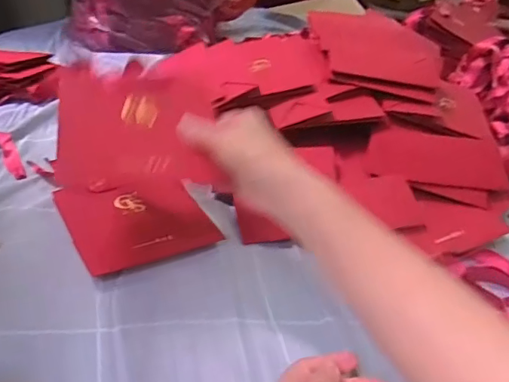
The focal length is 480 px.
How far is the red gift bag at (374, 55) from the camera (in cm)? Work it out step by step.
Edges: (311, 36), (440, 55)
True span ≈ 18.2 cm
Apparent span = √((440 − 311)² + (55 − 36)²) = 130 px
Distance from the camera = focal length × true span ÷ apparent span = 480 × 18.2 ÷ 130 = 67.2 cm
